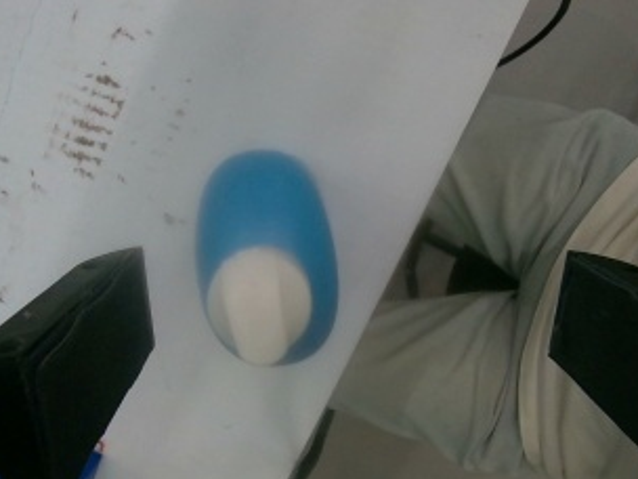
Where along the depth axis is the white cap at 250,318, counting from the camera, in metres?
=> Somewhere near 0.137 m.
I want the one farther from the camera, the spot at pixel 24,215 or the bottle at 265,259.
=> The spot at pixel 24,215 is further away.
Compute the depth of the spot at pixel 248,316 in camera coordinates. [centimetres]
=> About 13.7 cm from the camera.
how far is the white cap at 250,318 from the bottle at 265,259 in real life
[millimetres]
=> Roughly 19 mm in a straight line.
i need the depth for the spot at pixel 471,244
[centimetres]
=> Maybe 51.4 cm.
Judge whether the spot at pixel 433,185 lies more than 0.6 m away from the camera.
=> no
